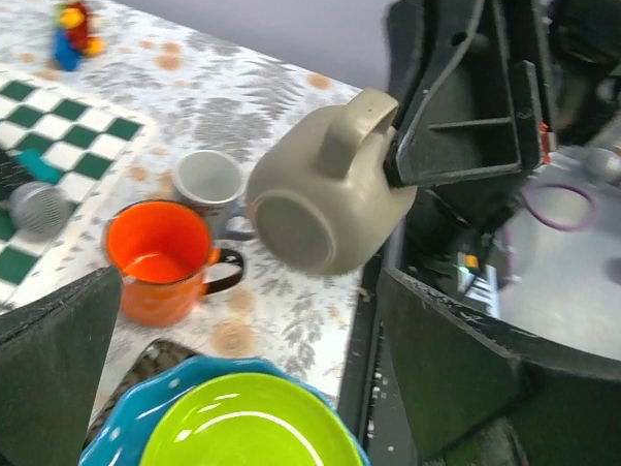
Which of the image's two halves, right or left, should you print if you want the orange mug near x=160, y=249 in the print? Format: JSON
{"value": "left"}
Suppose a half-photo thumbnail must include the orange mug near x=160, y=249. Which half, left or right, should it show? Format: JSON
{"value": "left"}
